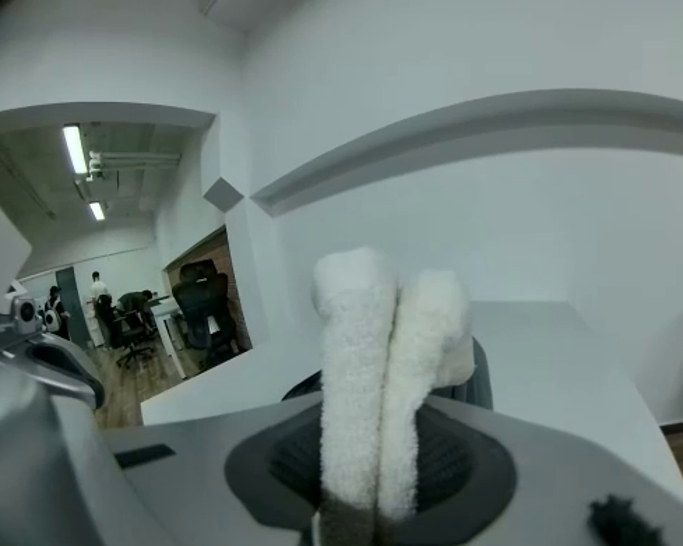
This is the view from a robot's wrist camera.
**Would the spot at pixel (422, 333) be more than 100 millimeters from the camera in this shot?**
No

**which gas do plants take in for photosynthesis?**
carbon dioxide

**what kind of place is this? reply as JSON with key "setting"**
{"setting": "indoor office or workspace"}

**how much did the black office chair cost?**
Can't tell the chair's price from a photo.

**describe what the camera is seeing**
A wide-angle view with two fuzzy white upright pieces in the foreground, pale walls behind them, and an opening on the left showing people, desks and black chairs.

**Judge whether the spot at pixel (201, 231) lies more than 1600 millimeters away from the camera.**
Yes

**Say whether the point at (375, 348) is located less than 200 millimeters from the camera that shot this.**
Yes

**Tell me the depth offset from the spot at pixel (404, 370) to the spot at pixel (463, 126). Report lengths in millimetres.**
With the spot at pixel (404, 370) set to zero depth, the spot at pixel (463, 126) sits at 598 millimeters.

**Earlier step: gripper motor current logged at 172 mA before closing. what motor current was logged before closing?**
It was logged at 172 mA.

